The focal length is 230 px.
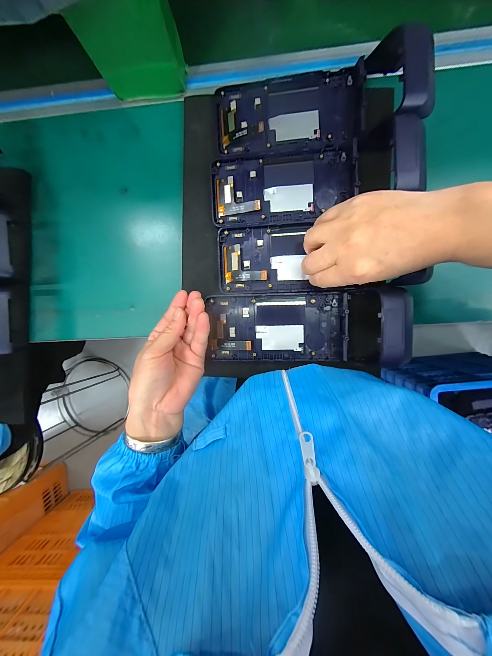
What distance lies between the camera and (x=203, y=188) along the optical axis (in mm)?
282

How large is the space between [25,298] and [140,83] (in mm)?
307

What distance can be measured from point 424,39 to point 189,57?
297 millimetres

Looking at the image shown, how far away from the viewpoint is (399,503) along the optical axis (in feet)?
0.470

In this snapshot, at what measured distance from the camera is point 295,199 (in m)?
0.272

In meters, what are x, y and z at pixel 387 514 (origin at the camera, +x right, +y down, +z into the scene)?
(0.086, 0.114, 0.142)

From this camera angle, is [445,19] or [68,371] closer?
[445,19]

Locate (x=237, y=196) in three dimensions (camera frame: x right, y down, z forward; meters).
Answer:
(-0.010, -0.156, 0.276)

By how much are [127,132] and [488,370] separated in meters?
1.098

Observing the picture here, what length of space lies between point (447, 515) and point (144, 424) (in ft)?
0.786

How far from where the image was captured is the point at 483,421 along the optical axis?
25.83 inches

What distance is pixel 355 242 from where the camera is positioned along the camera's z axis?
0.599ft

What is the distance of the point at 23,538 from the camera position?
88.8 centimetres

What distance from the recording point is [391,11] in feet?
0.926

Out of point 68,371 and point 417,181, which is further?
point 68,371

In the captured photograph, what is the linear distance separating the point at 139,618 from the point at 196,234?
326mm

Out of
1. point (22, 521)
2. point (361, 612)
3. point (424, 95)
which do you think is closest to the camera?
point (361, 612)

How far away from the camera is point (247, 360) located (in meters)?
0.284

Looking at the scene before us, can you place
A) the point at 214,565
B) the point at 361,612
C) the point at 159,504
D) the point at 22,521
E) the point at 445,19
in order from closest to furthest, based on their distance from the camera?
the point at 361,612 → the point at 214,565 → the point at 159,504 → the point at 445,19 → the point at 22,521

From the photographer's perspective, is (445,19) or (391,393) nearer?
(391,393)

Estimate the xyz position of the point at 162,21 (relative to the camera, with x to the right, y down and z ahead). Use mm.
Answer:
(-79, -291, 220)

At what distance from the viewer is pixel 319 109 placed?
266 millimetres

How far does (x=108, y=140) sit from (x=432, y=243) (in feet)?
1.300
